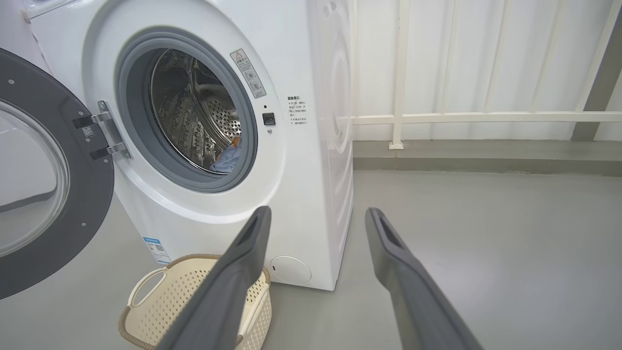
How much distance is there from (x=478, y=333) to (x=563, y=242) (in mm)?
431

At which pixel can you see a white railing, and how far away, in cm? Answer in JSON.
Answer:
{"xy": [486, 117], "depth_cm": 99.3}

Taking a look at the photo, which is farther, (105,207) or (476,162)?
(476,162)

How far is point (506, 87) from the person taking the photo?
95.8 centimetres

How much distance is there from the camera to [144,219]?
0.62m

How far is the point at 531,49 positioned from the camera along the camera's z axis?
879 millimetres

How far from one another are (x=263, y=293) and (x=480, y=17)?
1181 mm

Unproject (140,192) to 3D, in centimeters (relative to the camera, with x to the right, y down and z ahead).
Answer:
(-40.4, 4.7, 56.7)

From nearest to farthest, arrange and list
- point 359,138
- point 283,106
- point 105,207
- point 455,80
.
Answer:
point 283,106, point 105,207, point 455,80, point 359,138

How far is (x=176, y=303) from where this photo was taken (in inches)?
21.72

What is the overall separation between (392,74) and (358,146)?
38.7 cm

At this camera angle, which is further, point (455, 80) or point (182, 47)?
point (455, 80)

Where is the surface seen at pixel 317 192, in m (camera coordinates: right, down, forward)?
(0.014, 0.036, 0.435)

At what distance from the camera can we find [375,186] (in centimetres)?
102.9

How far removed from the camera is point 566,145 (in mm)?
1026

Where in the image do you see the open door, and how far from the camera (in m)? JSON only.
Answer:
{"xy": [43, 195], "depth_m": 0.406}

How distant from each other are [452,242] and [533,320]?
25.1cm

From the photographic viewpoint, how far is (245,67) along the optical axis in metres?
0.38

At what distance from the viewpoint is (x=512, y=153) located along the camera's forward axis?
1.03 meters
